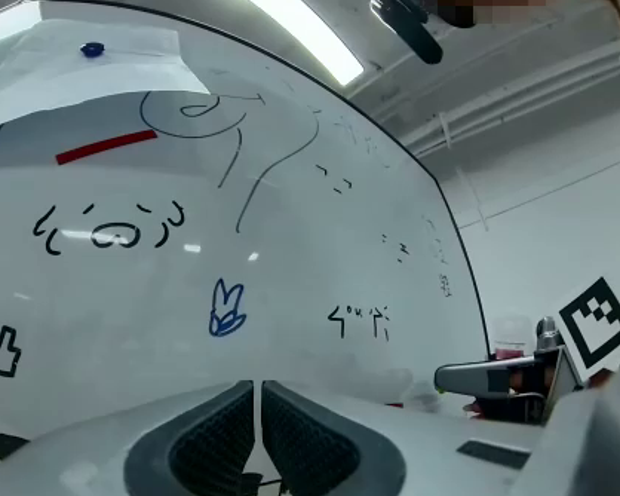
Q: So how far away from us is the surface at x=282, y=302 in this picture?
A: 159 millimeters
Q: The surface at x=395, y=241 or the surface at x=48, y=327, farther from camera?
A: the surface at x=395, y=241
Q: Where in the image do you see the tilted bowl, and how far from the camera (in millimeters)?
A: I don't see a tilted bowl.
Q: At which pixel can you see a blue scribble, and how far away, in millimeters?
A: x=227, y=311, 129 millimeters
